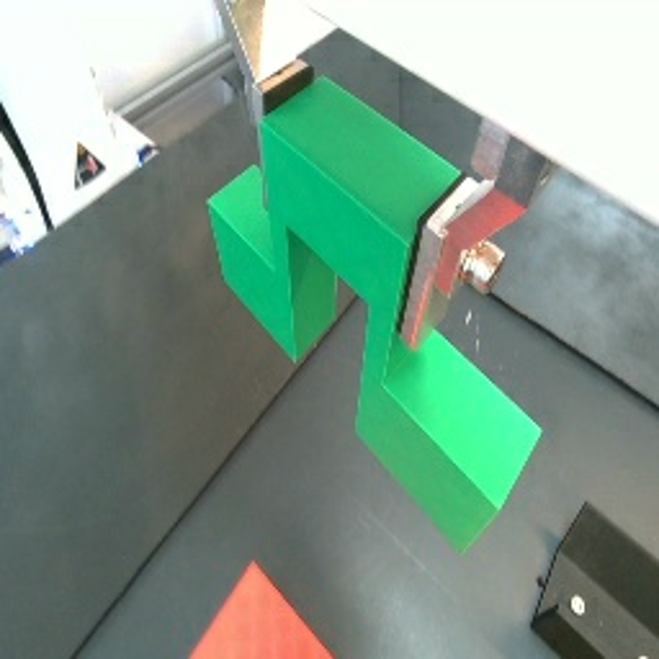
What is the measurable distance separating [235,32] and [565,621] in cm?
34.6

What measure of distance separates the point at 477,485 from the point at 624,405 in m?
0.39

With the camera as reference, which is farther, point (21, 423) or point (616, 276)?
point (616, 276)

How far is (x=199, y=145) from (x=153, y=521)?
25.7 centimetres

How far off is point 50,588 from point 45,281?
17.4cm

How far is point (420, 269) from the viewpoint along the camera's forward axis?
0.394 ft

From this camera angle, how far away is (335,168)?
0.13m

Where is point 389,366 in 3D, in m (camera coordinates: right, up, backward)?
(0.027, -0.010, -0.162)

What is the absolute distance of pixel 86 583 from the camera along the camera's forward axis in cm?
31.6

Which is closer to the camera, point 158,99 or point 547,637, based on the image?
point 547,637

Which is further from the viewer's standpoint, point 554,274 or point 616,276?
point 554,274

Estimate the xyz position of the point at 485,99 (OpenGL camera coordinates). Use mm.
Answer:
(29, 31, -70)

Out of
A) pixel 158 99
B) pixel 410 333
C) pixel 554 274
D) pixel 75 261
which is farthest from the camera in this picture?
pixel 158 99

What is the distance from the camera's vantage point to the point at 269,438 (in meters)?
0.41

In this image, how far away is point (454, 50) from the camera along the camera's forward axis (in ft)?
0.23

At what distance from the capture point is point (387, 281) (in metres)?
0.13

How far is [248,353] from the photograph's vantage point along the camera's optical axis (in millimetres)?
401

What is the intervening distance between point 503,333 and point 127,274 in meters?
0.40

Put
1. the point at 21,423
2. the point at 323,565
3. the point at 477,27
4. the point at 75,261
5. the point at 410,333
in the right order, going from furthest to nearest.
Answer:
the point at 323,565
the point at 75,261
the point at 21,423
the point at 410,333
the point at 477,27

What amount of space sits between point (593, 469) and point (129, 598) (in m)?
0.44

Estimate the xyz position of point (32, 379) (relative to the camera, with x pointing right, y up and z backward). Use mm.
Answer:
(-216, -26, -297)

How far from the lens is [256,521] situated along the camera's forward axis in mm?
368

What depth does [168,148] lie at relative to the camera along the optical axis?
357 mm
